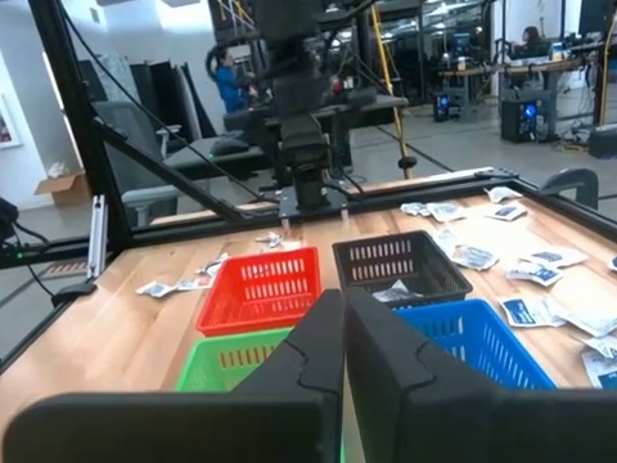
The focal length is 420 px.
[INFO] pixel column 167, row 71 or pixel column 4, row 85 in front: pixel column 167, row 71
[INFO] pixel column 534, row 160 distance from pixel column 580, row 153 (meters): 0.39
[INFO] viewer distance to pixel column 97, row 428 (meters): 0.03
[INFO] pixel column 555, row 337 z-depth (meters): 0.37
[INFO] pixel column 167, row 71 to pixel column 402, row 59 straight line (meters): 2.24
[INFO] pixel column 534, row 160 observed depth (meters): 2.97
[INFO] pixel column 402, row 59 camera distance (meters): 3.96
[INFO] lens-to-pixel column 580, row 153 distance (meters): 3.04
